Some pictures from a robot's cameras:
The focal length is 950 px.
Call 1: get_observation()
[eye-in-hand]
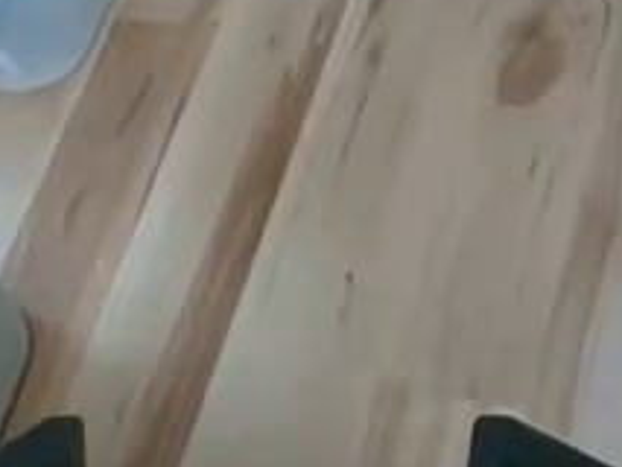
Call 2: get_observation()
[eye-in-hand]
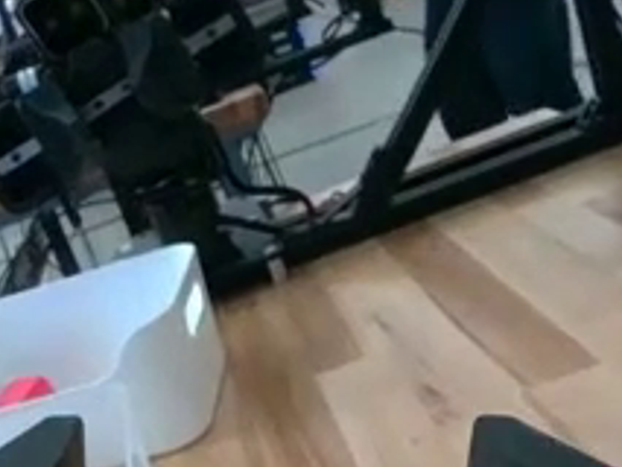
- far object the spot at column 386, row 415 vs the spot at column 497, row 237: spot at column 497, row 237
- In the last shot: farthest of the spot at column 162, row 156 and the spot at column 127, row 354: spot at column 162, row 156
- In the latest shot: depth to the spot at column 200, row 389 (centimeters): 54.9
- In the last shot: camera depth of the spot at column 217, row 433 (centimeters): 53.0
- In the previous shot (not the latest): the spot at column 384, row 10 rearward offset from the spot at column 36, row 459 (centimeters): 24.1
